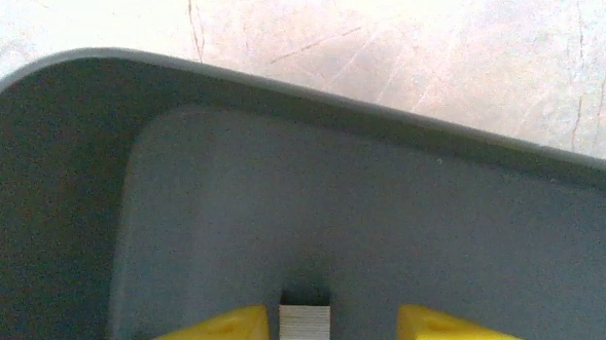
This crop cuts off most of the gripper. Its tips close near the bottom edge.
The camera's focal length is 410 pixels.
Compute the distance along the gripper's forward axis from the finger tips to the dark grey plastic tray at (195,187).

2 centimetres

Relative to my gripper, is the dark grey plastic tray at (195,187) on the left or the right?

Left

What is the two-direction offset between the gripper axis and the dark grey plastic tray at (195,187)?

Left: 3 centimetres, up: 3 centimetres

